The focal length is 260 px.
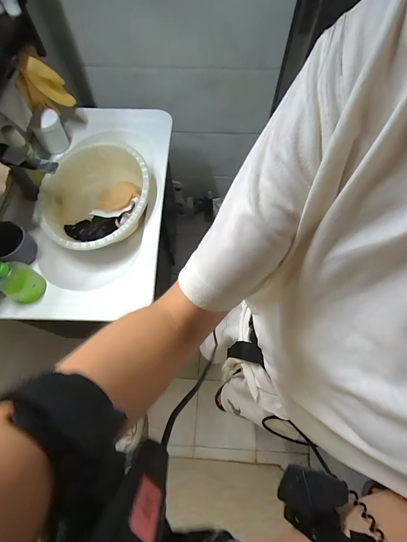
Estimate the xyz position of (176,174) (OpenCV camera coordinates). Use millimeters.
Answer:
(-173, -611, 1628)

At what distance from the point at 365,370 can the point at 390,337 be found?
1.53 inches

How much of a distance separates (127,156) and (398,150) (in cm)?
80.1

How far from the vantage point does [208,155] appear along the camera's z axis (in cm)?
151.8

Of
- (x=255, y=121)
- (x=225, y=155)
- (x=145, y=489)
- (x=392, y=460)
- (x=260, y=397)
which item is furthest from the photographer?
(x=225, y=155)

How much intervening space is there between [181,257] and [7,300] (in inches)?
49.70

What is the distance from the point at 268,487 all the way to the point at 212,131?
63.33 inches

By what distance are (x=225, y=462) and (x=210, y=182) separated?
5.133ft

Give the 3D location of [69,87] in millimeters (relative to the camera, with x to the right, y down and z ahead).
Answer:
(-579, -793, 1113)

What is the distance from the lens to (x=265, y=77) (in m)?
1.138

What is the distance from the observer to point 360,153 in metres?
0.150

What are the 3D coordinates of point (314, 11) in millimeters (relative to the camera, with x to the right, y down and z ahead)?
(431, -1008, 1002)

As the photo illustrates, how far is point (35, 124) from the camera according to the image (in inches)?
29.66

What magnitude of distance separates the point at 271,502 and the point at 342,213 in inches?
38.87

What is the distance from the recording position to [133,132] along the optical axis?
3.075ft

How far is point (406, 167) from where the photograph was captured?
5.70 inches

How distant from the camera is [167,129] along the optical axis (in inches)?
36.02

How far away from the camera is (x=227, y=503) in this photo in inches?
31.91

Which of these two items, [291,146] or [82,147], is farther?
[82,147]

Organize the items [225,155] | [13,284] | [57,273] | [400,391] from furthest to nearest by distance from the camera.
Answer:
[225,155]
[57,273]
[13,284]
[400,391]

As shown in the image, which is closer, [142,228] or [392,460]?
[392,460]

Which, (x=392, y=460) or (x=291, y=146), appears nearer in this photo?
(x=291, y=146)

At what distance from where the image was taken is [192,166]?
1.603 metres
